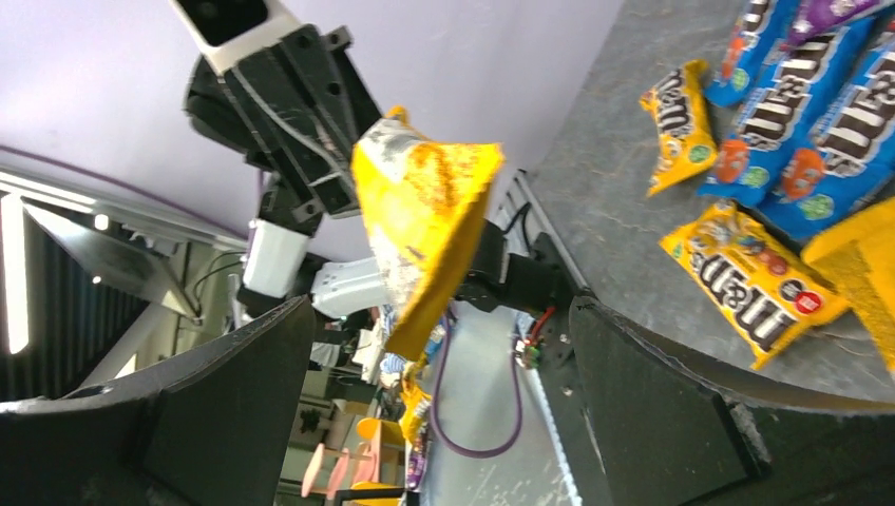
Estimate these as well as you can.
### how far sideways is the glossy blue bag seen at (800,83) from the tool tip
22.4 centimeters to the right

### Left/right offset of the yellow candy bag seen at (772,295) with respect to the end effector?
18.9 centimeters to the right

### Measured only along the gripper's pointing direction, how far away from the fingertips is the glossy blue bag seen at (800,83)?
18.0 centimeters

### If we only count the gripper's forward direction, how far is the yellow candy bag seen at (772,295) from the fingertips?
6.4 centimeters

